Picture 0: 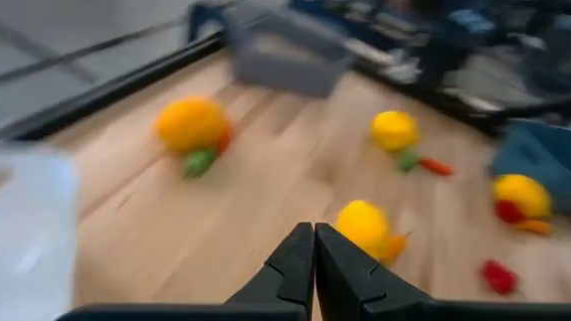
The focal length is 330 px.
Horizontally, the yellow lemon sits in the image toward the right.
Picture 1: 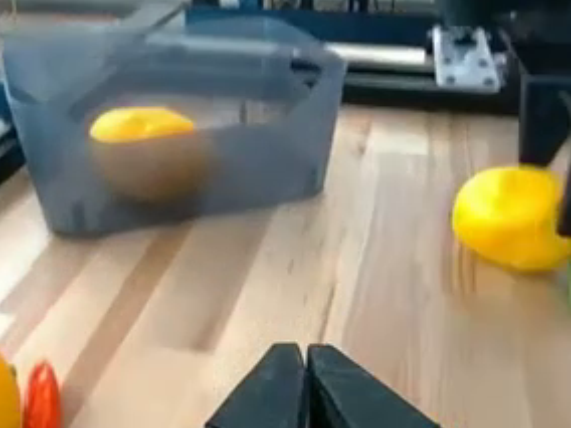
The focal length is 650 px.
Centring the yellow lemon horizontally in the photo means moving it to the right.
